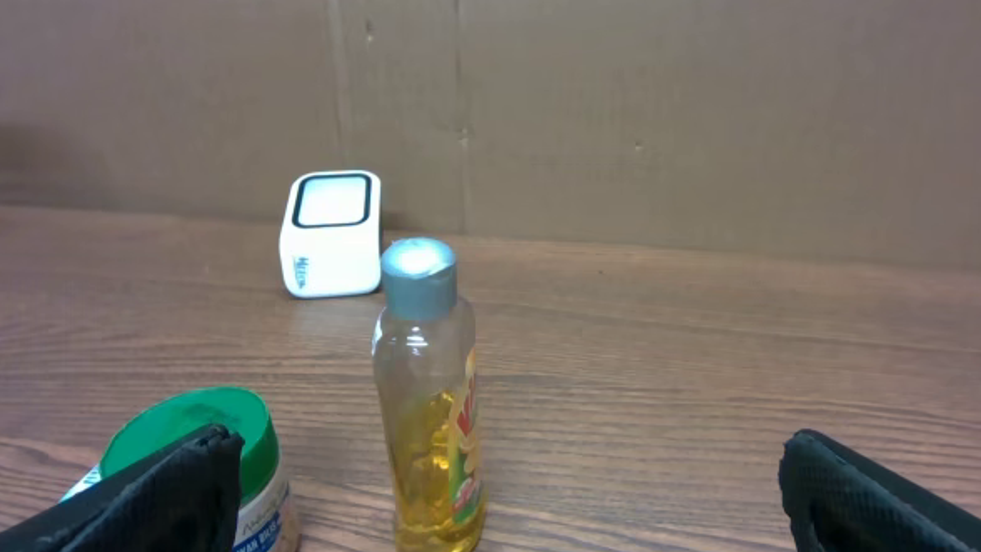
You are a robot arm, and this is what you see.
Seen from the camera, does reaching the yellow bottle at (422, 336) from its left put the hand between the green-lidded jar at (231, 407) and the yellow bottle at (422, 336)? yes
If something struck the green-lidded jar at (231, 407) on its right as seen in the photo, would the green-lidded jar at (231, 407) move toward the middle or the edge of the frame? the edge
